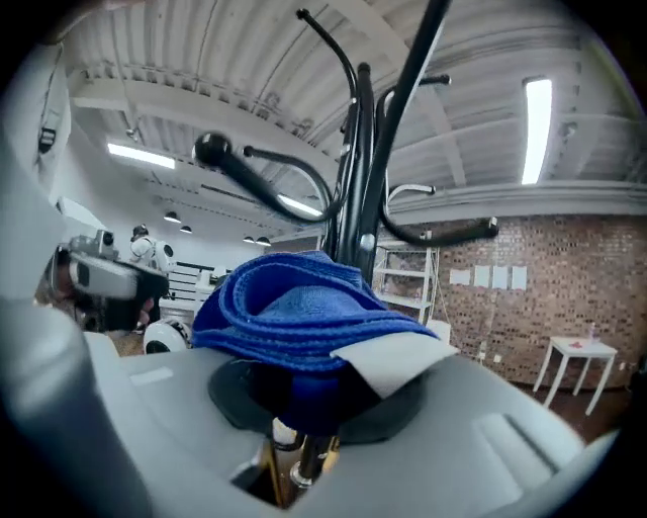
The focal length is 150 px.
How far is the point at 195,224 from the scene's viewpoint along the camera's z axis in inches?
190.44

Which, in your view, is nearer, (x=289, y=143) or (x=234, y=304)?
(x=234, y=304)

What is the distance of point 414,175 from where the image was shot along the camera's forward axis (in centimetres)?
181.8

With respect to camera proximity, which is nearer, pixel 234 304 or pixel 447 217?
pixel 234 304

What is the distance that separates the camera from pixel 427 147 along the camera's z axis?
127.7 cm

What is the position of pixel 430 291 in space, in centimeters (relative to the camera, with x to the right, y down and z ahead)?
(144.6, 49.9, 180.3)

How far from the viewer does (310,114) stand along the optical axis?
3.964 feet

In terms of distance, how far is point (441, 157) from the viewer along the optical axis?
1.341 metres

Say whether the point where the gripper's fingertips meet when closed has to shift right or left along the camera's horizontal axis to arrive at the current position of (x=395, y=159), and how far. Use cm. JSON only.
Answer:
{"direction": "right", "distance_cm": 90.5}

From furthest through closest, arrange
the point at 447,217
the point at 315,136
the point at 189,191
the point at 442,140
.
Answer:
1. the point at 189,191
2. the point at 447,217
3. the point at 315,136
4. the point at 442,140

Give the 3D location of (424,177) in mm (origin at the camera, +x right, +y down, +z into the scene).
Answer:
(1420, -1099, 1798)

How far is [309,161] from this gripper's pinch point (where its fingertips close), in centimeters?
196.1

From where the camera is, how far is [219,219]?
5297mm

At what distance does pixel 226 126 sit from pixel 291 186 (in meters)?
1.766

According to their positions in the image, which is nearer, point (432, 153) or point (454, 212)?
point (432, 153)

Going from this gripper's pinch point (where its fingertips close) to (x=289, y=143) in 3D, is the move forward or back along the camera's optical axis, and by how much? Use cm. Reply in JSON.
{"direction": "forward", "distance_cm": 138.1}

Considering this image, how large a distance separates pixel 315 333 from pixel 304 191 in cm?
321.3

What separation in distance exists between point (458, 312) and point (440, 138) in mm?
1920

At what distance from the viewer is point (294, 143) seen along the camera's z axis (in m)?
1.524

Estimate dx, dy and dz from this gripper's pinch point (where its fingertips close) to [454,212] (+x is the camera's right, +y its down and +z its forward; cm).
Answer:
(182.0, -63.9, 159.2)

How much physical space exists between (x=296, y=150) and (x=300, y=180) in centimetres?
102.6

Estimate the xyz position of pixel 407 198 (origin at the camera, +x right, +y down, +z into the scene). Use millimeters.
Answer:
(1182, -793, 1917)

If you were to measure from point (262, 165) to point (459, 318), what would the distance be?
3.583 m

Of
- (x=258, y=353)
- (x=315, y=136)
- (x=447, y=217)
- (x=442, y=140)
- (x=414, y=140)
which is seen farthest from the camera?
(x=447, y=217)

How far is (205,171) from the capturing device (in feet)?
7.641

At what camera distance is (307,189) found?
2877 mm

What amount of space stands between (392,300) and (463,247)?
1.191 metres
